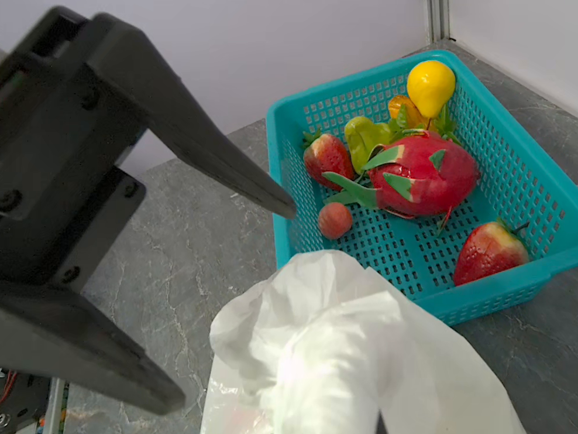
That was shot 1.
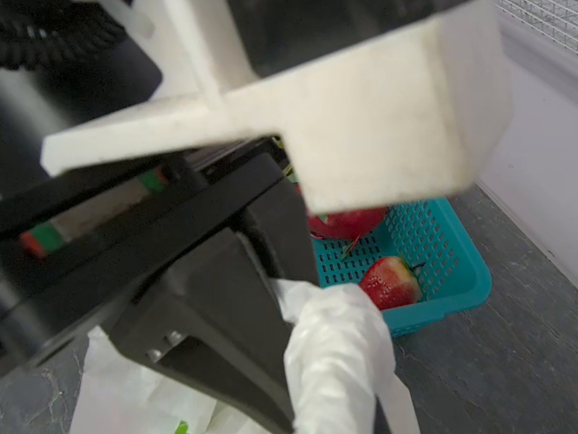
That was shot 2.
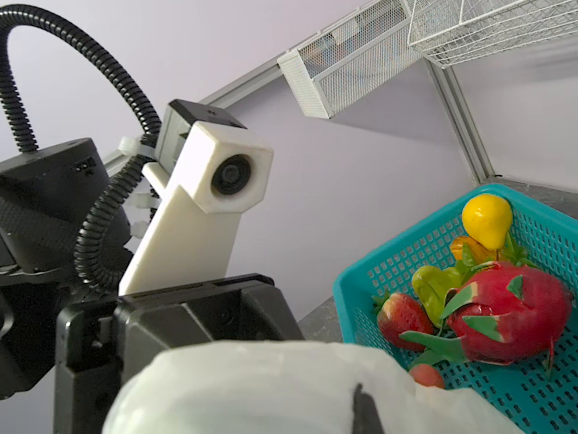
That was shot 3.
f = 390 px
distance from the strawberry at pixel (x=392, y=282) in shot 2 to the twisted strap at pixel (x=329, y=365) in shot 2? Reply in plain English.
The strawberry at pixel (x=392, y=282) in shot 2 and the twisted strap at pixel (x=329, y=365) in shot 2 sit about 34.2 cm from each other.

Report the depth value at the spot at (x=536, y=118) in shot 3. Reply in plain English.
Looking through the camera, the spot at (x=536, y=118) in shot 3 is about 59.0 cm away.

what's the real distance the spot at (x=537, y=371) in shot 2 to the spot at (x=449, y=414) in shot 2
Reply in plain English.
A string stretched from the spot at (x=537, y=371) in shot 2 to the spot at (x=449, y=414) in shot 2 would measure 11.4 cm.

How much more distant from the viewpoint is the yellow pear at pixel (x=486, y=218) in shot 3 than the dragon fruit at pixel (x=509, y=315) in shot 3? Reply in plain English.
The distance from the camera to the yellow pear at pixel (x=486, y=218) in shot 3 exceeds that to the dragon fruit at pixel (x=509, y=315) in shot 3 by 10.0 cm.

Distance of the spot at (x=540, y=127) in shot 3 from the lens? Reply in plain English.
From where the picture was taken, the spot at (x=540, y=127) in shot 3 is about 59.2 cm away.

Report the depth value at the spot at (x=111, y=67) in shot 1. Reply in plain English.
The photo places the spot at (x=111, y=67) in shot 1 at a depth of 13.7 cm.

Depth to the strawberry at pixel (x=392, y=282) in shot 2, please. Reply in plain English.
The distance between the lens and the strawberry at pixel (x=392, y=282) in shot 2 is 40.3 cm.

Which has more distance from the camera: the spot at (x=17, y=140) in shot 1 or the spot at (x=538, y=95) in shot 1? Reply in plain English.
Of the spot at (x=538, y=95) in shot 1 and the spot at (x=17, y=140) in shot 1, the camera is farther from the spot at (x=538, y=95) in shot 1.

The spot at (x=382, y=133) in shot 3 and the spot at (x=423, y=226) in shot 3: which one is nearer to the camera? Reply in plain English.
Looking at the spot at (x=382, y=133) in shot 3 and the spot at (x=423, y=226) in shot 3, what sits nearer the lens is the spot at (x=423, y=226) in shot 3.

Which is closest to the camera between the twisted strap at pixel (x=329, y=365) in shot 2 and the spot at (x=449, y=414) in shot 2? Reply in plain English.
The twisted strap at pixel (x=329, y=365) in shot 2 and the spot at (x=449, y=414) in shot 2 differ in depth, and the closer of them is the twisted strap at pixel (x=329, y=365) in shot 2.

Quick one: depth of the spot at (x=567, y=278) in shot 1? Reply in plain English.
The z-distance from the camera to the spot at (x=567, y=278) in shot 1 is 36.1 cm.

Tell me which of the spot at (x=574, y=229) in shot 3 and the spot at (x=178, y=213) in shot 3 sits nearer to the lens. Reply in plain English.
Looking at the spot at (x=574, y=229) in shot 3 and the spot at (x=178, y=213) in shot 3, the camera sits closer to the spot at (x=178, y=213) in shot 3.

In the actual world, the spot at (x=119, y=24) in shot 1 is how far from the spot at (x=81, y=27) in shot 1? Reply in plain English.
The spot at (x=119, y=24) in shot 1 and the spot at (x=81, y=27) in shot 1 sit about 1.4 cm from each other.

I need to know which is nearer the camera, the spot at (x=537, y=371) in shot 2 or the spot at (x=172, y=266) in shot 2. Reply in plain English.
The spot at (x=537, y=371) in shot 2 and the spot at (x=172, y=266) in shot 2 differ in depth, and the closer of them is the spot at (x=172, y=266) in shot 2.

